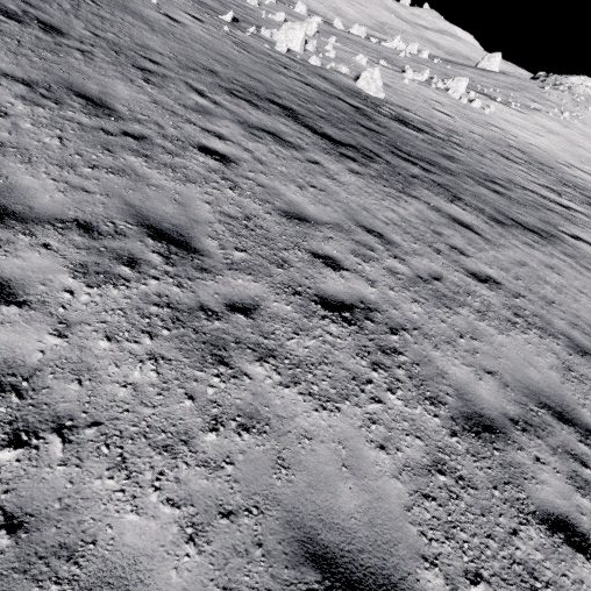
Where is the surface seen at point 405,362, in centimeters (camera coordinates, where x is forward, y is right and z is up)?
(464, 136, -83)

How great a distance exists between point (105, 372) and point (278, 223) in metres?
3.71

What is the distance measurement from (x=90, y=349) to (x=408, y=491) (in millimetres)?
3017

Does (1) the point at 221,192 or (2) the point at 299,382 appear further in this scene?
(1) the point at 221,192

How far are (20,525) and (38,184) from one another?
150 inches

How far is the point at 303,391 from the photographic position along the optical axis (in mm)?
3657

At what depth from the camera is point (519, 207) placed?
14.4 meters

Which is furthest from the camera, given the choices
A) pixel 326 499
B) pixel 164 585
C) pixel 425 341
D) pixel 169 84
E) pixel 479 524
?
pixel 169 84

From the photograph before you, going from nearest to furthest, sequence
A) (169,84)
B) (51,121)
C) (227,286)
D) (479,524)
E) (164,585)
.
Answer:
(164,585) < (479,524) < (227,286) < (51,121) < (169,84)

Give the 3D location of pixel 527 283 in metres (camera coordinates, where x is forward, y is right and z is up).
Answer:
(8.55, 5.24, 0.27)

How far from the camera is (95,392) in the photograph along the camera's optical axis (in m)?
2.84

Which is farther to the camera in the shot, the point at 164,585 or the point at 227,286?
the point at 227,286

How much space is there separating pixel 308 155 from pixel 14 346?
7802 mm

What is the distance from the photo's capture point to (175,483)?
2.59 meters

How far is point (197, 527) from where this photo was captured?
2445 mm

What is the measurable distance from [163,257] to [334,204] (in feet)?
13.8

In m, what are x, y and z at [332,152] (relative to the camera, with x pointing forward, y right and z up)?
(10.09, 0.98, 3.83)

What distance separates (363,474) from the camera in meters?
3.24

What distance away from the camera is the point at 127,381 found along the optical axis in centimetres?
301

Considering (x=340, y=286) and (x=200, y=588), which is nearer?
(x=200, y=588)

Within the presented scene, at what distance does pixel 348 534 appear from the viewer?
281 centimetres

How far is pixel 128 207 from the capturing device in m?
4.75

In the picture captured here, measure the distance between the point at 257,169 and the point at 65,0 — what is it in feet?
31.0
